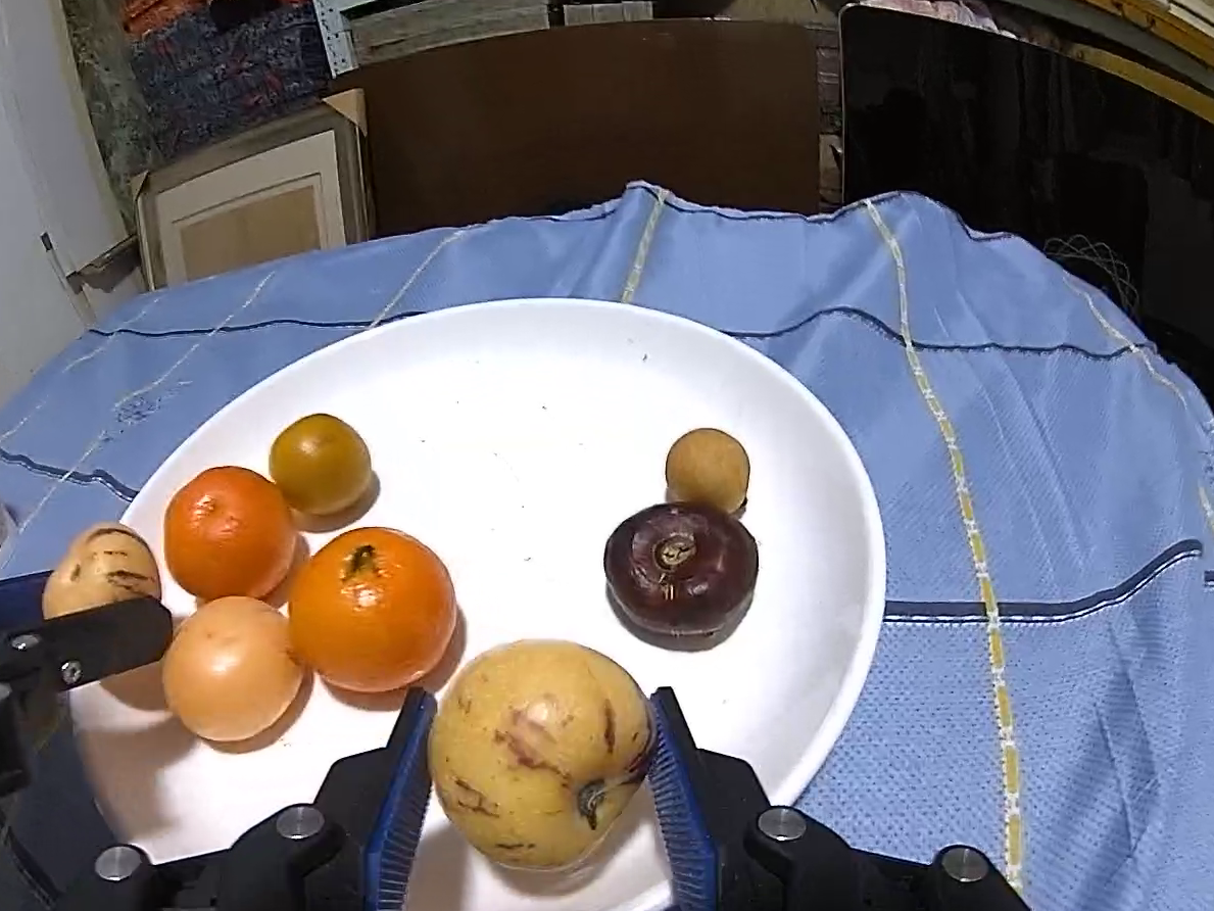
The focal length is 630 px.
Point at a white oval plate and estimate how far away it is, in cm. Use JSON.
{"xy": [515, 428], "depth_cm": 24.6}
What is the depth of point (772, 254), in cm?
33.5
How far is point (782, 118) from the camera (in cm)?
82.6
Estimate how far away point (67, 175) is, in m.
0.938
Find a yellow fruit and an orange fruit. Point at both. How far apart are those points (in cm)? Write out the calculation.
Yellow fruit: at (542, 732), depth: about 9.4 cm
Orange fruit: at (373, 604), depth: about 15.1 cm
Difference across the image: about 4.4 cm
Depth difference = 15.1 - 9.4 = 5.7 cm
Straight-line distance = sqrt(difference across the image^2 + depth difference^2) = sqrt(4.4^2 + 5.7^2) = 7.2 cm
